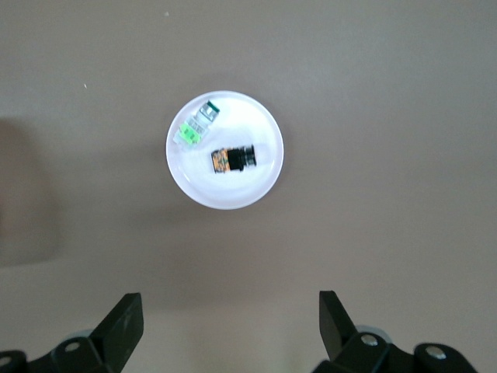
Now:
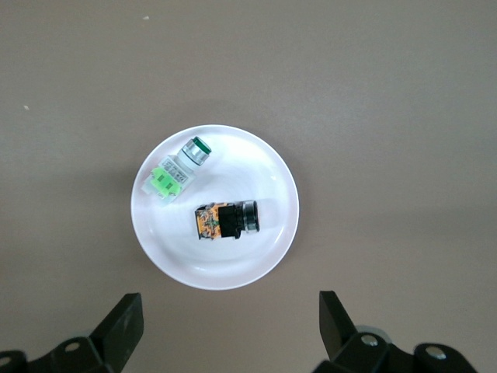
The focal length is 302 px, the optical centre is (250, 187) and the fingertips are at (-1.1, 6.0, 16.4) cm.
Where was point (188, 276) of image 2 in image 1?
[207, 199]
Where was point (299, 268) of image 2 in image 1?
[286, 192]
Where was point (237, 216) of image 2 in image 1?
[240, 155]
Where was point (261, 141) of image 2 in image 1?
[254, 101]
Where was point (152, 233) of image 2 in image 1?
[181, 171]
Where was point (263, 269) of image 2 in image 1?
[260, 193]
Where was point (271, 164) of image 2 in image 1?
[263, 118]
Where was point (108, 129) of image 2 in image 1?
[144, 99]
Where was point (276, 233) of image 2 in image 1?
[269, 167]
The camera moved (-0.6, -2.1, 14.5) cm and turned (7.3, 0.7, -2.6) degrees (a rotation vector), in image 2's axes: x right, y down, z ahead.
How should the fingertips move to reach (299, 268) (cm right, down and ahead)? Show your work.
Same point in image 1: (286, 192)
Lens distortion: small
Corrected for the turn = (286, 192) rotated by (-7.3, -0.7, 2.6) degrees = (281, 232)
Disparity in y = 232 - 268 = -36 px
Pixels from centre = 232 - 187 = 45 px
Depth = (focal length * move down - pixels from centre * move ahead) / disparity = (302 * (-2.1) - 45 * 14.5) / (-36) = (-634.2 - 652.5) / (-36) = -1286.7 / (-36) = 35.7 cm
Right of the camera = (x - centre x) * depth / focal length = (299 - 250) * 35.7 / 302 = 5.8 cm
Down from the camera = (y - centre y) * depth / focal length = (268 - 187) * 35.7 / 302 = 9.6 cm
From the fingertips = (right, down, depth) - fingertips = (5.8, 9.6, 35.7) - (-1.1, 6.0, 16.4) = (6.9, 3.6, 19.3) cm
Is that point where the fingertips would close? no
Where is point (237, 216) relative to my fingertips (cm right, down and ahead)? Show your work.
Same point in image 1: (240, 155)
Lens distortion: small
Corrected for the turn = (240, 155) rotated by (-7.3, -0.7, 2.6) degrees = (237, 193)
Disparity in y = 193 - 216 = -23 px
Pixels from centre = 193 - 187 = 6 px
Depth = (focal length * move down - pixels from centre * move ahead) / disparity = (302 * (-2.1) - 6 * 14.5) / (-23) = (-634.2 - 87) / (-23) = -721.2 / (-23) = 31.4 cm
Right of the camera = (x - centre x) * depth / focal length = (237 - 250) * 31.4 / 302 = -1.4 cm
Down from the camera = (y - centre y) * depth / focal length = (216 - 187) * 31.4 / 302 = 3.0 cm
From the fingertips = (right, down, depth) - fingertips = (-1.4, 3.0, 31.4) - (-1.1, 6.0, 16.4) = (-0.3, -3.0, 15.0) cm
Is that point where the fingertips would close? no
